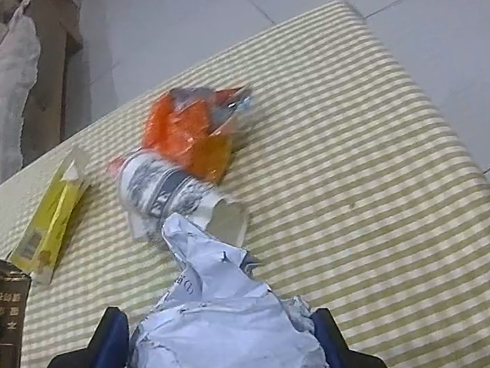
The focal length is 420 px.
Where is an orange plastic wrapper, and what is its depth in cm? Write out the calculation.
Location: (189, 123)
Edges: (152, 106), (233, 137)
Apparent size = √((233 − 152)² + (137 − 106)²) = 87 px
True size ≈ 6.9 cm
Distance from the camera = focal length × true size ÷ apparent size = 420 × 6.9 ÷ 87 = 33.3 cm
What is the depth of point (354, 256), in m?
0.255
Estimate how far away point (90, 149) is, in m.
0.464
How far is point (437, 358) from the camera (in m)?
0.199
